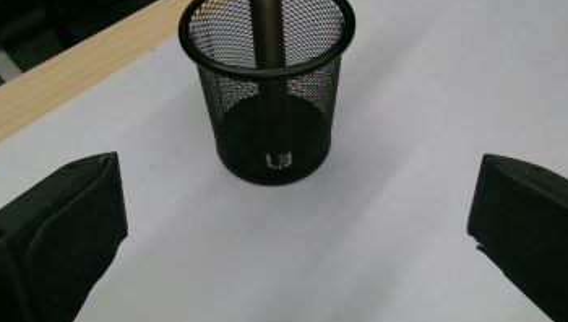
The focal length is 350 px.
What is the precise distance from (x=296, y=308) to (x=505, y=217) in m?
0.133

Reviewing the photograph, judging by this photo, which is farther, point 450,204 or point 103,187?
point 450,204

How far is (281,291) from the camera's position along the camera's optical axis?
19.3 centimetres

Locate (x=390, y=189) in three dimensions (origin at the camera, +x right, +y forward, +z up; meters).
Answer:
(0.069, 0.232, -0.019)

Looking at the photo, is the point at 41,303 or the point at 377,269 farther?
the point at 377,269

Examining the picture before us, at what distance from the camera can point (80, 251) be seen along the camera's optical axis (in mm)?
71

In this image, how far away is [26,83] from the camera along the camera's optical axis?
326mm

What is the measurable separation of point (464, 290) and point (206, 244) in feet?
0.483

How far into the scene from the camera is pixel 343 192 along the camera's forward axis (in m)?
0.230

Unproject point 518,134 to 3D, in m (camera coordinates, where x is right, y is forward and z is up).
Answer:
(0.169, 0.259, 0.019)

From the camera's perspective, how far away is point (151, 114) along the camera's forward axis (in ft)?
0.895

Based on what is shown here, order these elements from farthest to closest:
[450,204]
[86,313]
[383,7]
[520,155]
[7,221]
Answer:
[383,7] > [520,155] > [450,204] > [86,313] > [7,221]

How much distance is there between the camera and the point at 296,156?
0.222 m

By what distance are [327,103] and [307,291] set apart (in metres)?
0.105

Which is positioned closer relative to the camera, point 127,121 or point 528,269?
point 528,269

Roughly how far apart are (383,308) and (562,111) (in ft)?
0.698

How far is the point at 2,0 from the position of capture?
145.8cm

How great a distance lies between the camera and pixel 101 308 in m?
0.187

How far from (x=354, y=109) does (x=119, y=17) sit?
1.466m

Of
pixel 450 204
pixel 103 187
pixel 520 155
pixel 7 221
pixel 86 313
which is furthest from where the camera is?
pixel 520 155

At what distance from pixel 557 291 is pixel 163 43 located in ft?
1.099

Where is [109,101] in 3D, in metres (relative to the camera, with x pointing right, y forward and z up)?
(-0.143, 0.282, 0.049)

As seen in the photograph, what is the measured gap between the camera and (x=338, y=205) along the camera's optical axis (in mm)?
225
